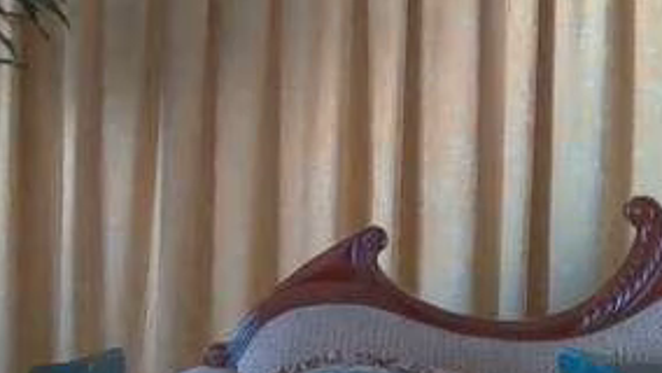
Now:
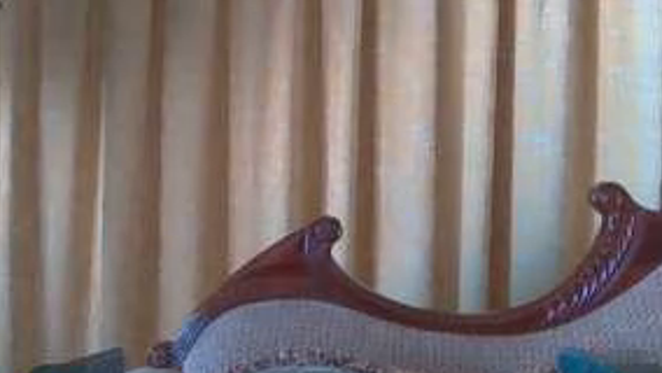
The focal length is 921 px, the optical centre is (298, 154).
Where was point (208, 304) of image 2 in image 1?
[260, 307]
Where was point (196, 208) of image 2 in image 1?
[248, 218]
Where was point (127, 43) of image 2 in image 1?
[183, 61]
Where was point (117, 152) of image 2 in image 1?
[174, 165]
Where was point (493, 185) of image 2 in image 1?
[532, 198]
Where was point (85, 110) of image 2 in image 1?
[144, 125]
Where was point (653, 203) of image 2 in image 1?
out of view
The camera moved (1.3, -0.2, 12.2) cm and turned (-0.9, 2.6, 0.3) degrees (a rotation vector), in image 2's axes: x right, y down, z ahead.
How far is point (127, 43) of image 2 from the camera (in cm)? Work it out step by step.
Same point in image 1: (183, 61)
Lens distortion: small
Without the rotation = (183, 61) rotated by (0.9, -2.6, -0.3) degrees = (140, 46)
Disparity in x = 140 − 127 = 13 px
Pixels from centre = 140 − 298 = -158 px
Depth = (focal length × move right − pixels from centre × move ahead) / disparity = (921 × 1.3 − (-158) × 12.2) / 13 = (1197.3 − (-1927.6)) / 13 = 3124.9 / 13 = 240.4 cm
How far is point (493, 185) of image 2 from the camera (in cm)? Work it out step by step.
Same point in image 1: (532, 198)
Lens distortion: small
Without the rotation = (532, 198) rotated by (0.9, -2.6, -0.3) degrees = (488, 182)
Disparity in x = 488 − 493 = -5 px, too small to triangulate
Depth ≈ 233.5 cm
